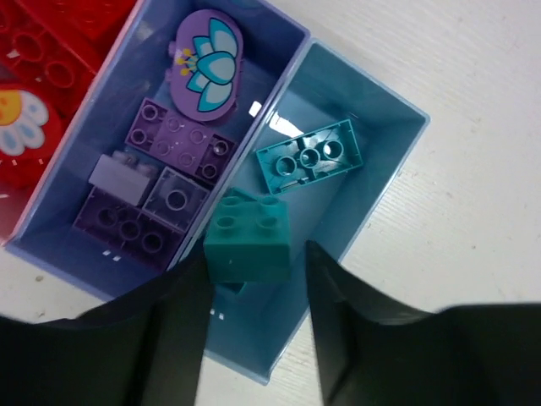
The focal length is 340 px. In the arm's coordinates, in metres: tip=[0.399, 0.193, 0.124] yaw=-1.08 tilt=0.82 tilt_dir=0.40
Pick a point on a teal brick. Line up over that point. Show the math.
Teal brick: at (248, 234)
Going straight down, the gripper lands at: (260, 248)
Offset right in the picture ≈ -0.004 m
Offset up in the picture ≈ 0.009 m
Picture right, in the arm's axes = (cos(yaw), sin(yaw)) = (cos(-1.08), sin(-1.08)) = (0.471, -0.882)
Picture up, in the arm's axes = (-sin(yaw), cos(yaw)) = (0.882, 0.471)
Move = offset right * picture right + offset up * picture up = -0.004 * (0.471, -0.882) + 0.009 * (0.882, 0.471) = (0.006, 0.008) m
Goal = tip + move = (0.399, 0.193) + (0.006, 0.008) = (0.405, 0.201) m
Distance to move = sqrt(0.006^2 + 0.008^2) = 0.010 m
Lined up before the move (within 0.02 m)? 0.010 < 0.02, so yes
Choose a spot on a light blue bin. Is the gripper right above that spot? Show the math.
Light blue bin: at (324, 90)
Going straight down, the gripper lands at: (260, 248)
Offset right in the picture ≈ 0.046 m
Offset up in the picture ≈ 0.088 m
Picture right, in the arm's axes = (cos(yaw), sin(yaw)) = (cos(-1.08), sin(-1.08)) = (0.471, -0.882)
Picture up, in the arm's axes = (-sin(yaw), cos(yaw)) = (0.882, 0.471)
Move = offset right * picture right + offset up * picture up = 0.046 * (0.471, -0.882) + 0.088 * (0.882, 0.471) = (0.099, 0.001) m
Goal = tip + move = (0.399, 0.193) + (0.099, 0.001) = (0.498, 0.194) m
Distance to move = sqrt(0.099^2 + 0.001^2) = 0.099 m
Lined up (within 0.02 m)? 0.099 >= 0.02, so no
